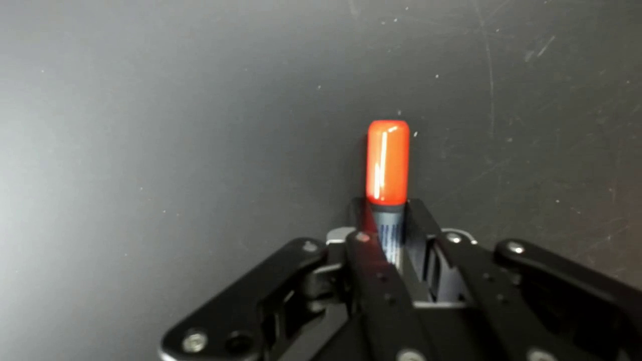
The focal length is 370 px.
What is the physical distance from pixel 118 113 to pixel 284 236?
0.307 feet

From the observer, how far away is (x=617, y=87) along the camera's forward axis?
0.183 meters

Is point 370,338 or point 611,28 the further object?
point 611,28

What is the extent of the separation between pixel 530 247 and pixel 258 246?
0.117 meters

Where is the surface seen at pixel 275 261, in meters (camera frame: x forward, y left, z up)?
(0.113, 0.015, -0.024)

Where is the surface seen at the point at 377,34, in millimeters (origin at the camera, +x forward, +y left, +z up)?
(167, -25, 67)

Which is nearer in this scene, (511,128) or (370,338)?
(370,338)

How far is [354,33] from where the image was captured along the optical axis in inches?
6.55

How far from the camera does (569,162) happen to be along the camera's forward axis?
0.618ft

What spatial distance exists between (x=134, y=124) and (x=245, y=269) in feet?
0.279

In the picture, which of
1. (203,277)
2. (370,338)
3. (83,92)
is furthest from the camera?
(203,277)

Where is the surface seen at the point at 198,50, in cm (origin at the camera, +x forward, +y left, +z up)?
(16.2, 5.5, 5.8)

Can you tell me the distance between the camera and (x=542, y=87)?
0.588ft

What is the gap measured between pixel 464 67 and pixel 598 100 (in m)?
0.072

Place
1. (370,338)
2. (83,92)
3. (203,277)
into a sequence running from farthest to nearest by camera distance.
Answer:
1. (203,277)
2. (83,92)
3. (370,338)

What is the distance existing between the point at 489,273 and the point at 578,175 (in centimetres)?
12.7

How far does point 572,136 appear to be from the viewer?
0.186 m

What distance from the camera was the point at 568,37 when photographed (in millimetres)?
176

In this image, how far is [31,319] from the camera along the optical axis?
6.98 inches

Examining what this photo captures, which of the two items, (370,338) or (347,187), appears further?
(347,187)

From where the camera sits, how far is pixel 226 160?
0.172 metres

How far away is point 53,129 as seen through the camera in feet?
0.532

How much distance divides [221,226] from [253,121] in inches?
2.09
